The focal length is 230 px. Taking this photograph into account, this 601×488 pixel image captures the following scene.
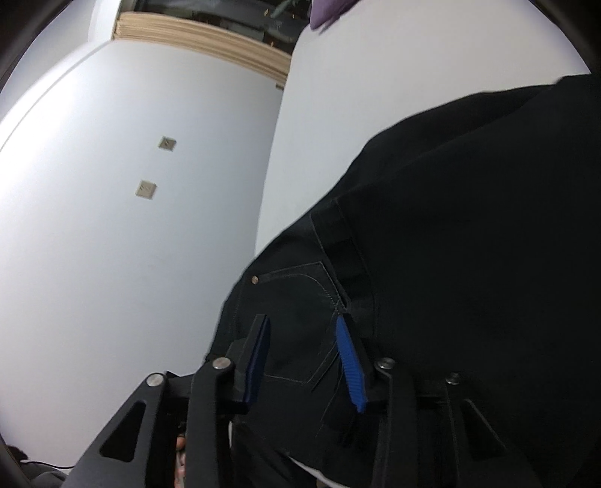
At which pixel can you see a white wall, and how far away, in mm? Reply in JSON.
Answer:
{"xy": [131, 225], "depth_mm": 876}

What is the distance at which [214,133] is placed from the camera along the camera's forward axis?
1.21m

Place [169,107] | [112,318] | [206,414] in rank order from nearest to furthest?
[206,414]
[112,318]
[169,107]

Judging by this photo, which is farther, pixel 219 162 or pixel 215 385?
pixel 219 162

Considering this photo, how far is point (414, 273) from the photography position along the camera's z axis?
142 mm

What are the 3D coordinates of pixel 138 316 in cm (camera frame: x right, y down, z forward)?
(-75.4, 25.1, 83.9)

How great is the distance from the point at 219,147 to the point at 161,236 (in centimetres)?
64.7

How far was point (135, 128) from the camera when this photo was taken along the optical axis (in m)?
0.92

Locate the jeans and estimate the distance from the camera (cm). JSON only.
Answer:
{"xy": [469, 262], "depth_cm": 11.2}

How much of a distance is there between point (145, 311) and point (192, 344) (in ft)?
0.89

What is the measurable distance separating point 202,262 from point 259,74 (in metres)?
1.76

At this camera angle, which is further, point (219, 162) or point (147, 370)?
point (219, 162)

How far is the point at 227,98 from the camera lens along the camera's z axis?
51.60 inches

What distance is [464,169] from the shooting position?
0.11 meters

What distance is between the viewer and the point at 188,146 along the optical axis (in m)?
1.10

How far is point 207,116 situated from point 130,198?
2.443 feet

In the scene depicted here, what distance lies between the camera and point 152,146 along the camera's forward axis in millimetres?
974

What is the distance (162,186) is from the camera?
0.99 m

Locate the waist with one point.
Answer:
[343,253]

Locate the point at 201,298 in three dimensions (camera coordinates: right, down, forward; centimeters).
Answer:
(-49.6, 17.7, 103.4)
